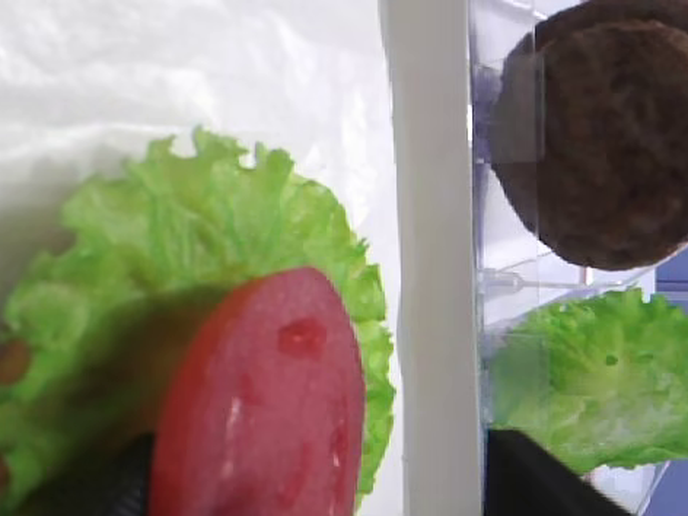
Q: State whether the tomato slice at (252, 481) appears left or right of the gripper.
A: Confirmed: left.
